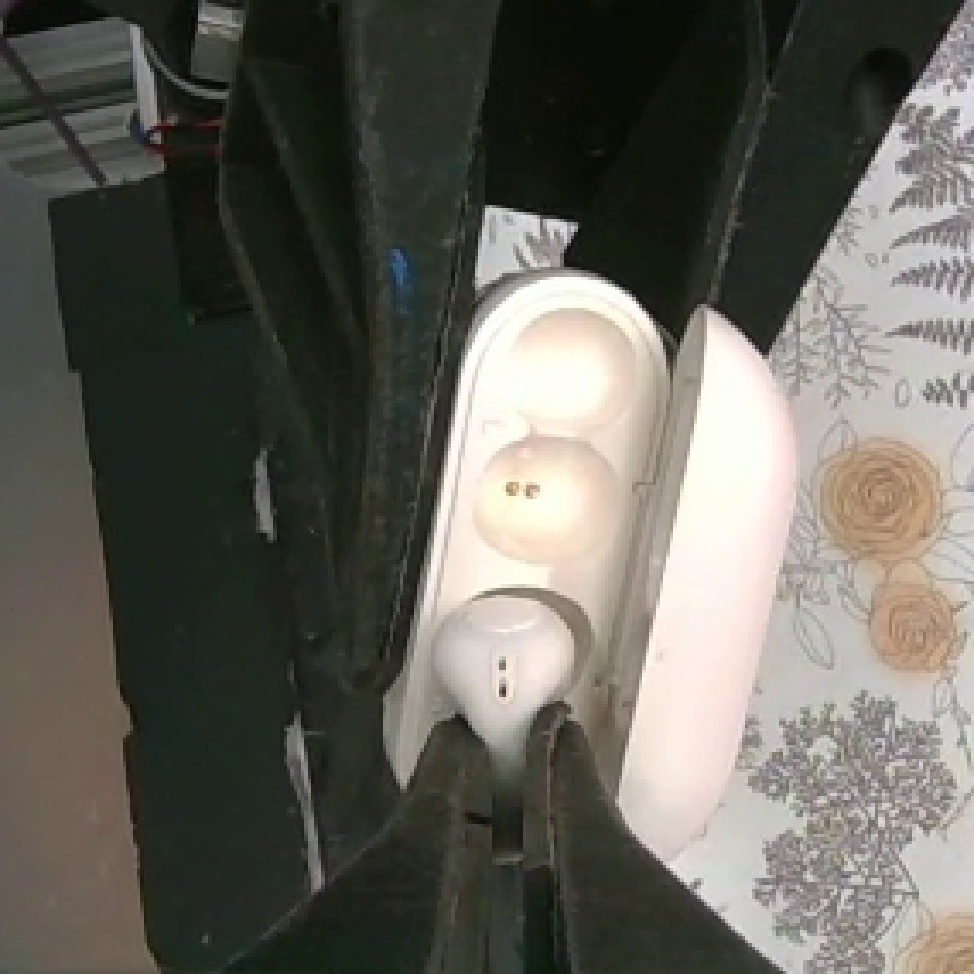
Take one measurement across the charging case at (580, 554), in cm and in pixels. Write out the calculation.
Actual size ≈ 3.7 cm
Edges: (434, 522), (774, 597)
Apparent size = sqrt((774 - 434)^2 + (597 - 522)^2) = 348 px
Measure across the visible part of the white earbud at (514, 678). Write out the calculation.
Actual size ≈ 1.5 cm
Edges: (460, 713), (576, 640)
Apparent size = sqrt((576 - 460)^2 + (713 - 640)^2) = 137 px
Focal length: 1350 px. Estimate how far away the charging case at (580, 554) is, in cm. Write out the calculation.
Depth = focal length * actual size / apparent size = 1350 * 3.7 / 348 = 14.4 cm
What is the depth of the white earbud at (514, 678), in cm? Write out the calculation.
Depth = focal length * actual size / apparent size = 1350 * 1.5 / 137 = 14.8 cm
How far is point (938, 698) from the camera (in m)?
0.407
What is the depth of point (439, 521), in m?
0.147
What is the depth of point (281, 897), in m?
0.409
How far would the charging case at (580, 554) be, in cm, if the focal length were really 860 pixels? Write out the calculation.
Depth = focal length * actual size / apparent size = 860 * 3.7 / 348 = 9.1 cm
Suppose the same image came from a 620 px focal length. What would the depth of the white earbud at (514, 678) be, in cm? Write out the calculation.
Depth = focal length * actual size / apparent size = 620 * 1.5 / 137 = 6.8 cm
